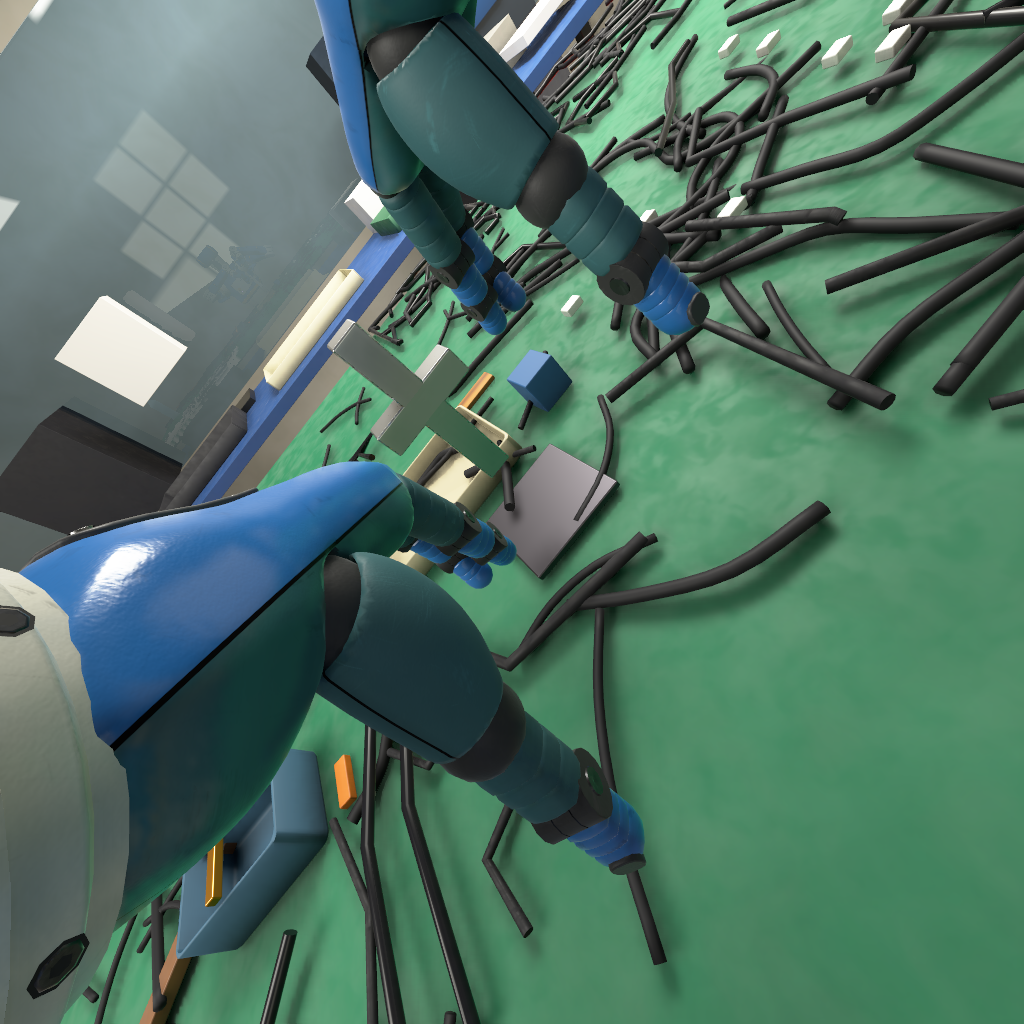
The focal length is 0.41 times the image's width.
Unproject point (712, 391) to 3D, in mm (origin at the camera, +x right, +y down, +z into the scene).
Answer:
(188, -113, 417)

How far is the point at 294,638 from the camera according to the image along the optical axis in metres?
0.07

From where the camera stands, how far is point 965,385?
0.951ft

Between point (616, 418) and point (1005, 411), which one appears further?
point (616, 418)

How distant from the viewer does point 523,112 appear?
0.371ft

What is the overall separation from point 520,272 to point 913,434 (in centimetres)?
70.7

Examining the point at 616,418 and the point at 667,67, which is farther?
the point at 667,67

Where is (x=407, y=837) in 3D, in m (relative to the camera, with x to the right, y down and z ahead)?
(-0.093, 0.290, 0.396)

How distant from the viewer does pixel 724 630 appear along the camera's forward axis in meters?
0.31

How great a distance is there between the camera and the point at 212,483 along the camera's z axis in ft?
6.21

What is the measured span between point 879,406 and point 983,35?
440 millimetres

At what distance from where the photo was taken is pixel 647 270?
0.443ft

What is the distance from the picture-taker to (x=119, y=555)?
57mm

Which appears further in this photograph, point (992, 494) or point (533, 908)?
point (533, 908)

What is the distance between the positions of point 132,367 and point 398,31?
252.0 centimetres

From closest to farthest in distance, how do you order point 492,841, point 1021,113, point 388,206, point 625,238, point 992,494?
point 625,238, point 388,206, point 992,494, point 492,841, point 1021,113

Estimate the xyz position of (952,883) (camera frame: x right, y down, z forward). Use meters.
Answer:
(0.199, 0.168, 0.201)

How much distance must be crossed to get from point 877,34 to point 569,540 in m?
0.68

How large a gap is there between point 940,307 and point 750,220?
216 millimetres

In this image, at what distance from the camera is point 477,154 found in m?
0.12

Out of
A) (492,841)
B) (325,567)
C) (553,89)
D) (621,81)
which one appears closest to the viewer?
(325,567)

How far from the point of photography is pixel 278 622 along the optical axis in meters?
0.06

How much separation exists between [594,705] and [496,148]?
12.87 inches
